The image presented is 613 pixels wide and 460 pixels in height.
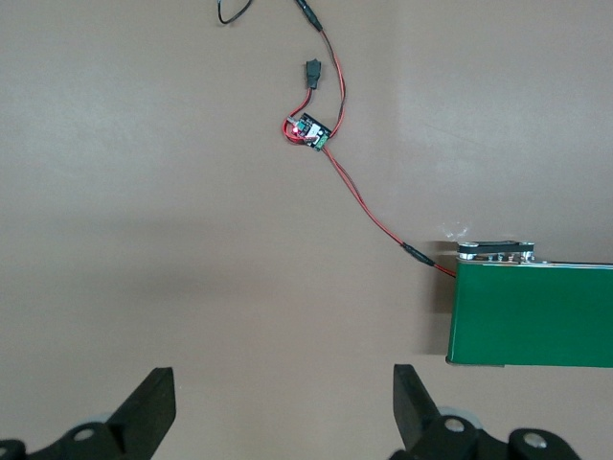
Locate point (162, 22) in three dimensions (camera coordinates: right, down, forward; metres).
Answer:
(-0.208, -0.299, 0.521)

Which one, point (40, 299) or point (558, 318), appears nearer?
point (558, 318)

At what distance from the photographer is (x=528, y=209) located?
569 millimetres

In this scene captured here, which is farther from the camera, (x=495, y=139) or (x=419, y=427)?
(x=495, y=139)

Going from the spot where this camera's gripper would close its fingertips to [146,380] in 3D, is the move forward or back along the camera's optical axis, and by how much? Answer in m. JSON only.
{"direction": "back", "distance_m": 0.030}

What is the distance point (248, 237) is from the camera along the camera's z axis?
574 mm

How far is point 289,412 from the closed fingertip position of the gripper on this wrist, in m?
0.52

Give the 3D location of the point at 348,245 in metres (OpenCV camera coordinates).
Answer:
(0.060, 0.018, 0.577)

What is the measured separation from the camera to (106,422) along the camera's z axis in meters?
0.11

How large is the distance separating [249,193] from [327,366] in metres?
0.31

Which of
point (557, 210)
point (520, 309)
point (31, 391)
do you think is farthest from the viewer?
point (31, 391)

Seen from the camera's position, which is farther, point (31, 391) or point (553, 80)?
point (31, 391)

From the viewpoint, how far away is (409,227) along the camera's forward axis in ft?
1.88

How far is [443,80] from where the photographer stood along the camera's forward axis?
21.11 inches

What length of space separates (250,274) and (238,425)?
0.877 ft

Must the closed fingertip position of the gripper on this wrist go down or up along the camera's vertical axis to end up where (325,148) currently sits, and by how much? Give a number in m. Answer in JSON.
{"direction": "up", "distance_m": 0.190}

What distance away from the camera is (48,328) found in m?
0.60

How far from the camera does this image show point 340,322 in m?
0.60

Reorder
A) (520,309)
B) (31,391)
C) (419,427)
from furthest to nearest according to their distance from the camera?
(31,391), (520,309), (419,427)

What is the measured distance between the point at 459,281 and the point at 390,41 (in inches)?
13.95

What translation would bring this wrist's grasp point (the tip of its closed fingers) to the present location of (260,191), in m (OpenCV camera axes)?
(-0.065, -0.127, 0.398)

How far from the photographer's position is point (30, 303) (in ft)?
1.93

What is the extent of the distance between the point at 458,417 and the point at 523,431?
1.7 cm

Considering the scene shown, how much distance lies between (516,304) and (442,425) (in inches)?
19.22

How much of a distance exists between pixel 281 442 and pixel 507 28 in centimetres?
73.9

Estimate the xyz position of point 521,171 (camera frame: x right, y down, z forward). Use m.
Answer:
(0.321, -0.096, 0.559)

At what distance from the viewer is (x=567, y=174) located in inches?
22.06
